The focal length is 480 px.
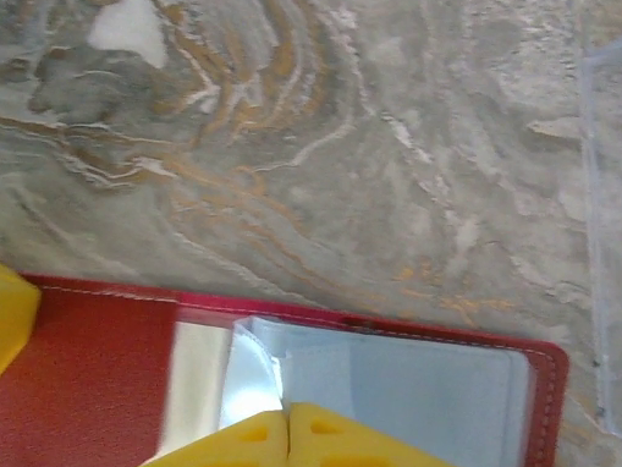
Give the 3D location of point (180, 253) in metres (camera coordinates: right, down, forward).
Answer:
(-0.035, 0.005, 0.126)

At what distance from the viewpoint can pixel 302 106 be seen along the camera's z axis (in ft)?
0.420

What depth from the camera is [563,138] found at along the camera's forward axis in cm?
13.1

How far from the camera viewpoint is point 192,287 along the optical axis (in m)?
0.126

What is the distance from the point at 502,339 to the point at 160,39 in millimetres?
121

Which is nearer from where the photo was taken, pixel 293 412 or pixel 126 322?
pixel 293 412

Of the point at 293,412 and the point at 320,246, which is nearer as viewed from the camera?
the point at 293,412

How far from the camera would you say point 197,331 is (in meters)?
0.123

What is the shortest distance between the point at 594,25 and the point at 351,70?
0.065 m

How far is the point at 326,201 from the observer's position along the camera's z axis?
0.420 feet

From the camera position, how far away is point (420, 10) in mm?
130

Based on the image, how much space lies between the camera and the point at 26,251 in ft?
0.408

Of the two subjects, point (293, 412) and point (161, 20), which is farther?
point (161, 20)

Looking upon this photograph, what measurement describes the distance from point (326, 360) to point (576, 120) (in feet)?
0.300

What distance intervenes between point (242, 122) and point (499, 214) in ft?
0.238

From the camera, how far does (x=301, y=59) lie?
0.421 feet

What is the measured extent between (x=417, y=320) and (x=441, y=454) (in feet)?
0.116

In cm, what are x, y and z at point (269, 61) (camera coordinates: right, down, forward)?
(-1.1, -4.6, 12.8)

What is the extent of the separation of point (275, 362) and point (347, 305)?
2.4cm

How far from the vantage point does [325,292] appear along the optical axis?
12.8 centimetres

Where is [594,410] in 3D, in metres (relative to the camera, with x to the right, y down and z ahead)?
(0.076, 0.048, 0.130)
